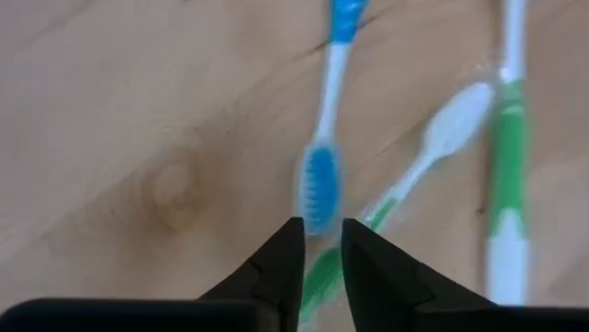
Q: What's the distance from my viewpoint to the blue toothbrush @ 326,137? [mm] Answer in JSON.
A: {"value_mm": 124}
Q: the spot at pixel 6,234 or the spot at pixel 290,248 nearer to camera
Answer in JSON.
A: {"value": "spot at pixel 290,248"}
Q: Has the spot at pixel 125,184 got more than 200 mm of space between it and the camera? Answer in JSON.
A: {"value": false}
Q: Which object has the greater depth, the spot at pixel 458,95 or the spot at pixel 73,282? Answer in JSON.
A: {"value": "spot at pixel 458,95"}
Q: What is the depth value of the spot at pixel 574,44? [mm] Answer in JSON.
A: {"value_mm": 147}
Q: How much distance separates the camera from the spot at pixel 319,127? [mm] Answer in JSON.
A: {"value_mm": 123}
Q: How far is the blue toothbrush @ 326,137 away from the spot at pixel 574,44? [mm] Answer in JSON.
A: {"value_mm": 118}
